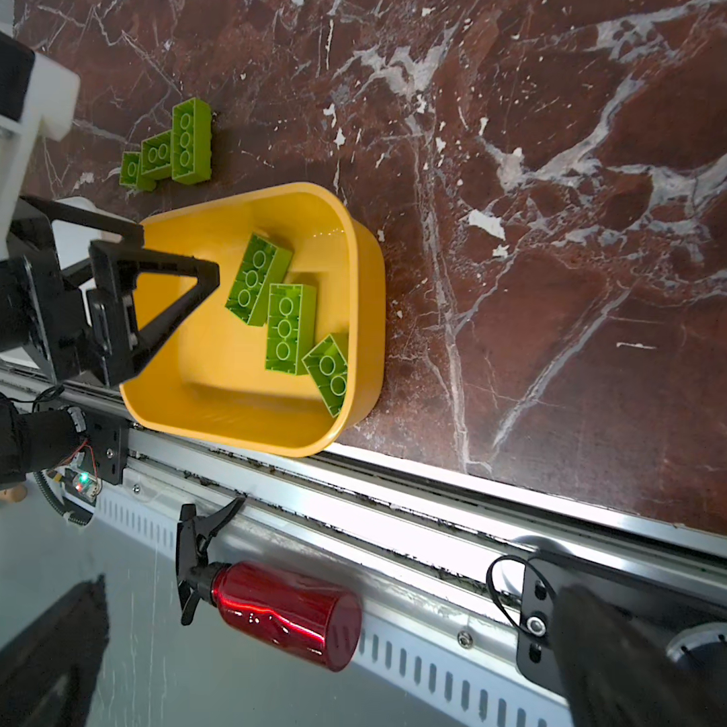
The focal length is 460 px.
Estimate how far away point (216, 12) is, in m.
0.427
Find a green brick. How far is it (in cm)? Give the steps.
Location: (292, 300)
Endpoints: (288, 372), (292, 284)
Apparent size = √((292 − 288)² + (372 − 284)²) = 88 px
True size ≈ 6.3 cm
Depth = focal length × true size ÷ apparent size = 460 × 6.3 ÷ 88 = 32.9 cm
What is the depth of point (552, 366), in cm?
26.5
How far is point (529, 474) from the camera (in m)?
0.272
